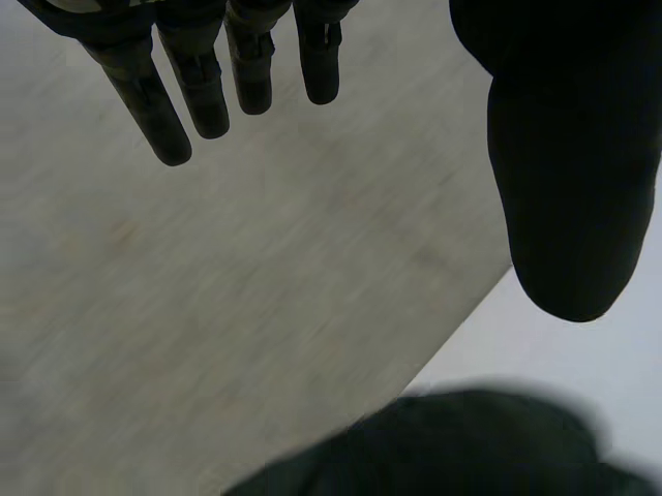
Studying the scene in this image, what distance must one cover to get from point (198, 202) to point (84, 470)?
34.8 cm

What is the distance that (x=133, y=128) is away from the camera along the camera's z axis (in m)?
0.52

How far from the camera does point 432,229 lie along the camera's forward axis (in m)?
0.60

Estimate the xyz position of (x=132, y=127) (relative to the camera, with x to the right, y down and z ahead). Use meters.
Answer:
(-0.258, -0.161, 0.523)

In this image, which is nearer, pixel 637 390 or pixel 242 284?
pixel 637 390

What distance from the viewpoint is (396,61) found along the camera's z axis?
61.9 centimetres

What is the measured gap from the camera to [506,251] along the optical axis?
0.63 meters

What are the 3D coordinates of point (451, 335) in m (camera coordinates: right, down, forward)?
(0.174, 0.122, 0.590)

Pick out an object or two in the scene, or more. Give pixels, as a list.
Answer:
- dark garment (465, 450)

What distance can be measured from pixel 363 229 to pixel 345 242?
32mm

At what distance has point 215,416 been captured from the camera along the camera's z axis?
0.51 metres

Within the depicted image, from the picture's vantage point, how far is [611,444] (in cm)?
27.1

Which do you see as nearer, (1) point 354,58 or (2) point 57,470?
(2) point 57,470

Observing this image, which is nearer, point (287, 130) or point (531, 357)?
point (531, 357)

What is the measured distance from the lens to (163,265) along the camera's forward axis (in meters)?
0.52

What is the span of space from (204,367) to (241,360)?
4.7cm

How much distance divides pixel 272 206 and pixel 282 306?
137 mm

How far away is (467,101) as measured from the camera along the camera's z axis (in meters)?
0.64
